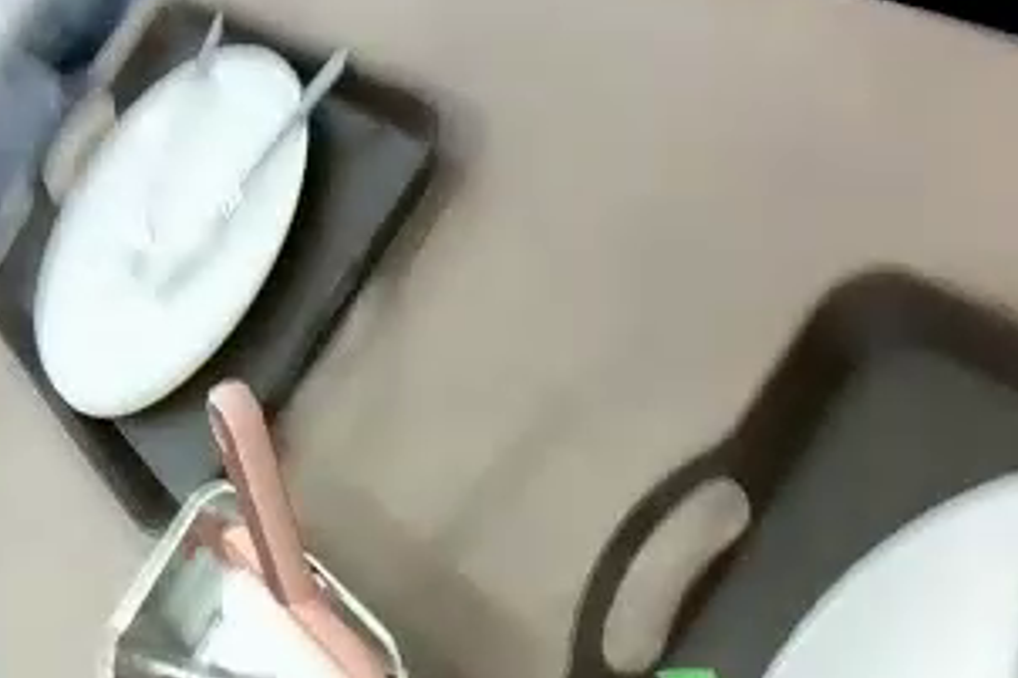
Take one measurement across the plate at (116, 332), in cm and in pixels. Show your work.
True size ~ 26.6 cm
Edge pixels: (67, 400), (279, 55)
Size in the image = sqrt((279 - 67)**2 + (400 - 55)**2) = 405 px
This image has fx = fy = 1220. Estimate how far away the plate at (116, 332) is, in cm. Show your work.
Distance = focal length * true size / size in the image = 1220 * 26.6 / 405 = 80.1 cm
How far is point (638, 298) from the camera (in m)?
0.530
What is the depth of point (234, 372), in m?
0.714
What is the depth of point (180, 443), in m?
0.721
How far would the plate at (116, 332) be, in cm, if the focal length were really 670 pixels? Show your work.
Distance = focal length * true size / size in the image = 670 * 26.6 / 405 = 44.0 cm
